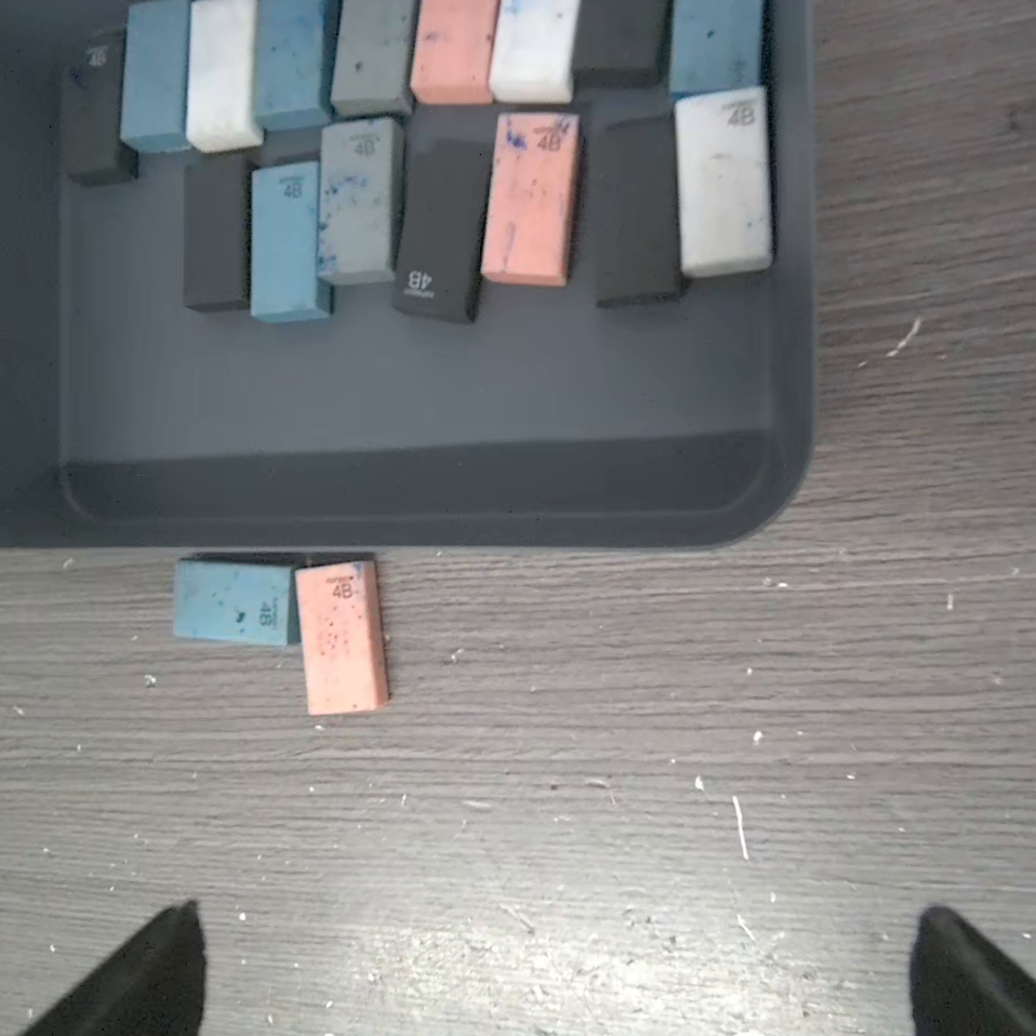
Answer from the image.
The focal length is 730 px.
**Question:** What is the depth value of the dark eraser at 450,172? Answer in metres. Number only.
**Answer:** 0.222

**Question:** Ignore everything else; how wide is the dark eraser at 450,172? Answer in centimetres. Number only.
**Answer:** 2.5

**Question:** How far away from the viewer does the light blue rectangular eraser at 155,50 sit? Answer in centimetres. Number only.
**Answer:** 24.8

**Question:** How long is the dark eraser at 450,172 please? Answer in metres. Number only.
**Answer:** 0.051

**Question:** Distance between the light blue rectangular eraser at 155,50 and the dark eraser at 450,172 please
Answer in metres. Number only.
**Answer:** 0.120

